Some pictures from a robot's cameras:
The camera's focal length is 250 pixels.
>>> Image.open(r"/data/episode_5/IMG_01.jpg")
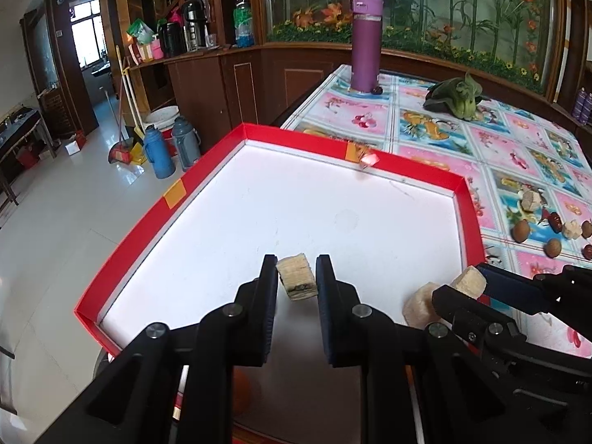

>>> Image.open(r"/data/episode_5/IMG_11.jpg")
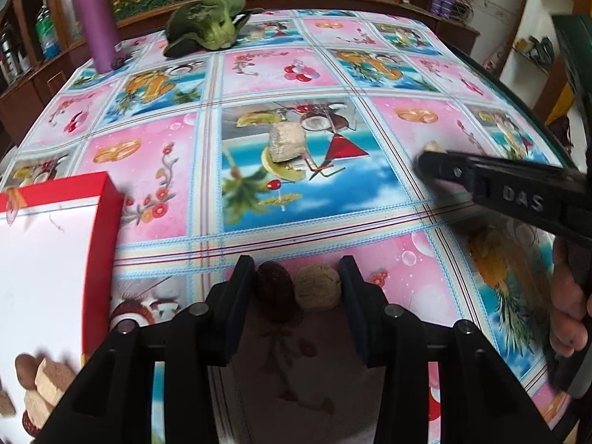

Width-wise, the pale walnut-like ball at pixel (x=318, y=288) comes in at 2.1 centimeters.
